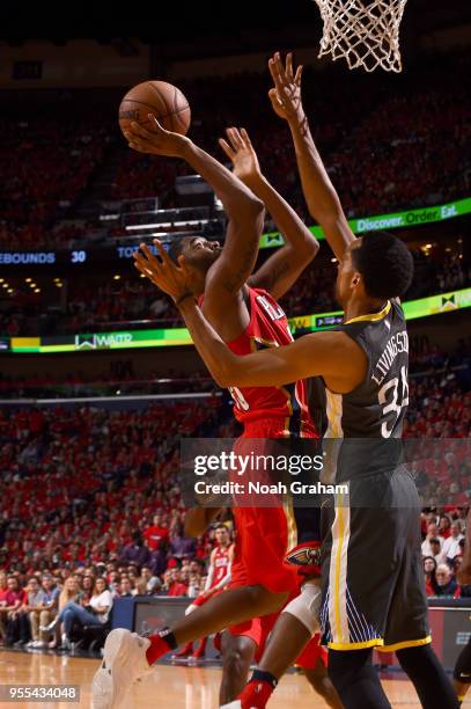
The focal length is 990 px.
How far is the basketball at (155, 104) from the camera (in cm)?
465.2
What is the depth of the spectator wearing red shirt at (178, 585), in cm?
1246.1
